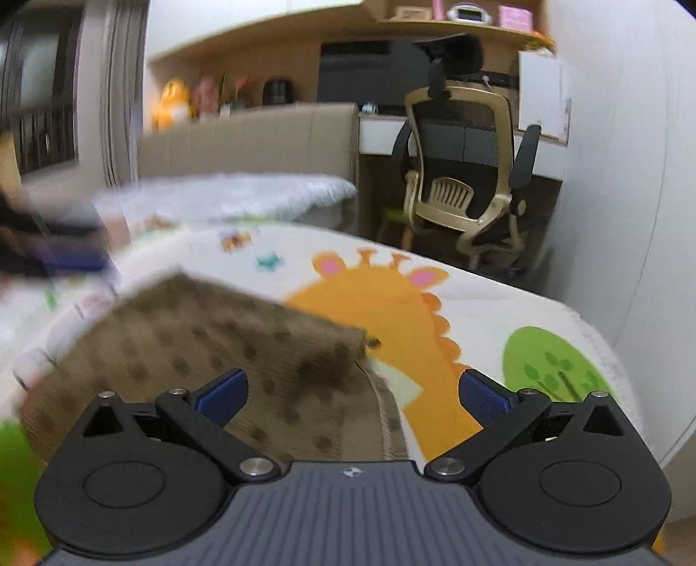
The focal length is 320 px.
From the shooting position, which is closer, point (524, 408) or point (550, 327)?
point (524, 408)

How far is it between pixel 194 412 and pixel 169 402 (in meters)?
0.010

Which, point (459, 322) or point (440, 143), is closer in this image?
point (459, 322)

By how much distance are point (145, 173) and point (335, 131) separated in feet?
4.342

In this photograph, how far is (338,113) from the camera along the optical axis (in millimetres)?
1251

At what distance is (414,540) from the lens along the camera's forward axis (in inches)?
1.52

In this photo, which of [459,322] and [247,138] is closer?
[459,322]

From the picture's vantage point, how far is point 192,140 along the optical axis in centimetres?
149.6

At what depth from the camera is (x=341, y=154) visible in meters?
1.325

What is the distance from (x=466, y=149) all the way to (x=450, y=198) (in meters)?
0.288

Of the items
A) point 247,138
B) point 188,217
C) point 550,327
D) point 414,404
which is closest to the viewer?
point 414,404

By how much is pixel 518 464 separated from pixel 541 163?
1470 mm

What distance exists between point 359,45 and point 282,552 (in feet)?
6.568

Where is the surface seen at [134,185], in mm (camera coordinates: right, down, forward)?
(-1285, -652, 1518)

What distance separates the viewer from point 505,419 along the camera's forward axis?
0.238 feet

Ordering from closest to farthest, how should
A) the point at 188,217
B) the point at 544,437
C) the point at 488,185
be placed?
1. the point at 544,437
2. the point at 188,217
3. the point at 488,185

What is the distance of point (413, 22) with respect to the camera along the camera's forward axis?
48.64 inches

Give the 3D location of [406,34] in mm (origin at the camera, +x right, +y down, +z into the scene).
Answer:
(309, -1513, 1408)

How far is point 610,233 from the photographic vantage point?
2.410ft

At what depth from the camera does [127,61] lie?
1701 millimetres

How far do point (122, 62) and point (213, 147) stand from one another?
1.707 metres

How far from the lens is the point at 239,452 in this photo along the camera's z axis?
0.202ft

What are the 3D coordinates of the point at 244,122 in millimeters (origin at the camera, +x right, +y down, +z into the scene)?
(-535, -855, 1378)
